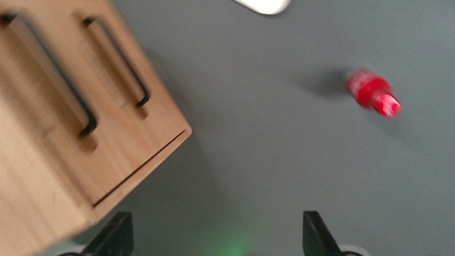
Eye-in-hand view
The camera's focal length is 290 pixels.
Determine the left-right offset of the handle at (6, 18) from the fingertips. Tell me briefly.
About 26 centimeters to the left, I think.
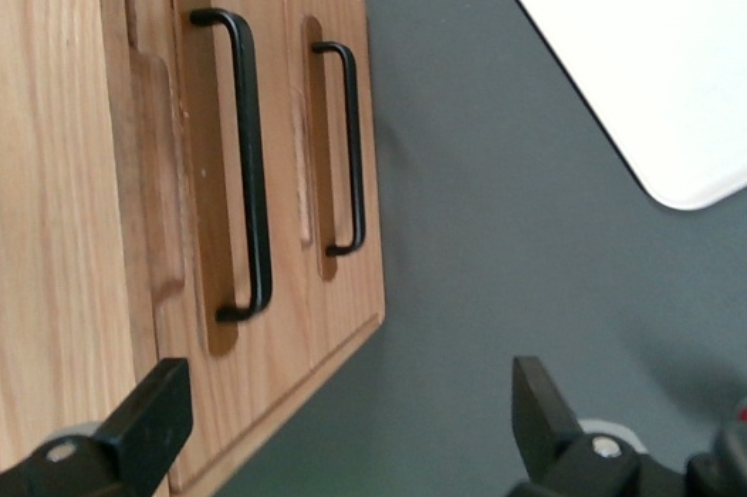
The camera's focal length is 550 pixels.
Determine the left-right offset of the black handle at (205, 16) from the fingertips. Tell me briefly.
About 8 centimeters to the left, I think.
